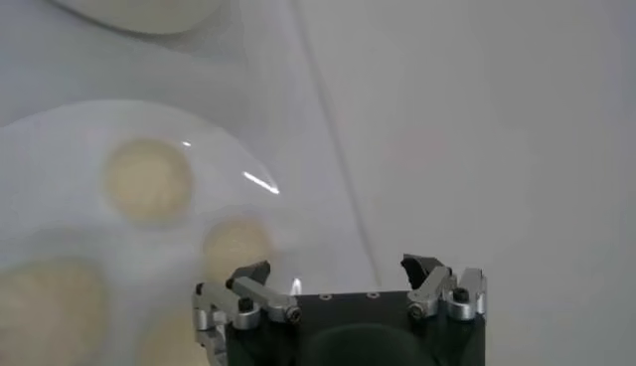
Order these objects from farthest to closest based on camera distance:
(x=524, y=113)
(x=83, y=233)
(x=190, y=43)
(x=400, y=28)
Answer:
(x=400, y=28)
(x=190, y=43)
(x=524, y=113)
(x=83, y=233)

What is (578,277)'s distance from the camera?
1.183 ft

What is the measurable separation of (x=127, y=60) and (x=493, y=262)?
20.24 inches

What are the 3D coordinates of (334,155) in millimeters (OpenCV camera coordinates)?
(25, -61, 595)

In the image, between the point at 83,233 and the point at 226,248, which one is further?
the point at 226,248

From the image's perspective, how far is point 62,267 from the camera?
0.860ft

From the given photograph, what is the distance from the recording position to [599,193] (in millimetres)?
345

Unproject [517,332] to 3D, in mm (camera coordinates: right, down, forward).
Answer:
(247, 180, 407)

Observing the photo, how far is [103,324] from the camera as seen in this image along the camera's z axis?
269 mm

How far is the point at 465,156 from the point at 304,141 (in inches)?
9.88

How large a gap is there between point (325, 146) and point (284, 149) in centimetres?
10.2

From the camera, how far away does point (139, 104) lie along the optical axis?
1.132 ft

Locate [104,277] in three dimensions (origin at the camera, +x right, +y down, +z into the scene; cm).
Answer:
(-18.7, 7.7, 28.1)

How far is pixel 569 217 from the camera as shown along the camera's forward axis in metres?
0.36

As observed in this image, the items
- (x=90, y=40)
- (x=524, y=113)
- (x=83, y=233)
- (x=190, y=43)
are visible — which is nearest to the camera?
(x=83, y=233)

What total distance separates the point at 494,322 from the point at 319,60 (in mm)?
529

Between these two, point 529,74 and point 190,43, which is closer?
point 529,74

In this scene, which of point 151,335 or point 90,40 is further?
point 90,40

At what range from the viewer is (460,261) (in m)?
0.46

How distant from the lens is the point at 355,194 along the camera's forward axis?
1.928 feet

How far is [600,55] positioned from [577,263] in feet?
0.73

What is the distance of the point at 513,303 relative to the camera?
0.41 metres

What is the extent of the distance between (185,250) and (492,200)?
37.6 cm
